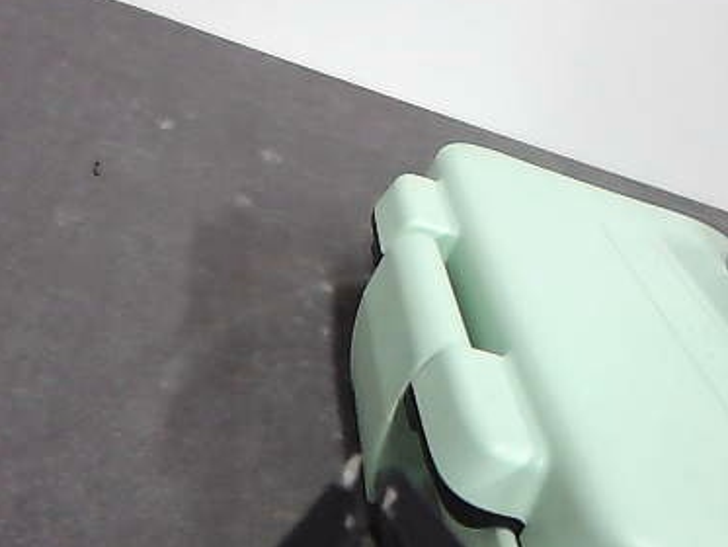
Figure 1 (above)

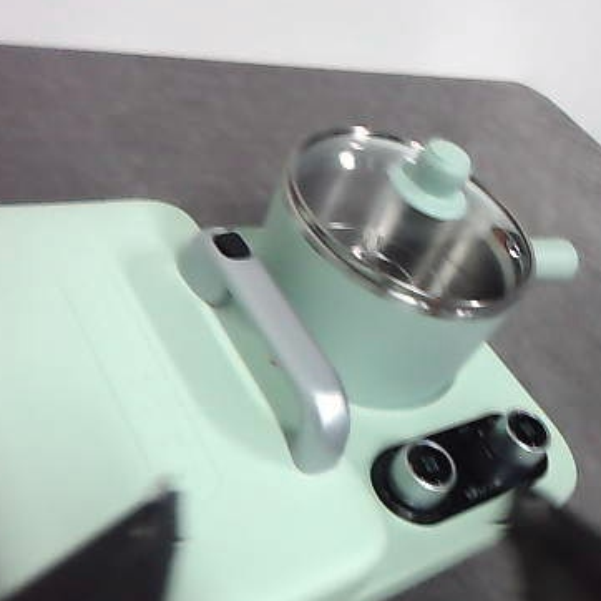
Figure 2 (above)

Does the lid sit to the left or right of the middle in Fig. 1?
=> right
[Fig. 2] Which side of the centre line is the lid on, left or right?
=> right
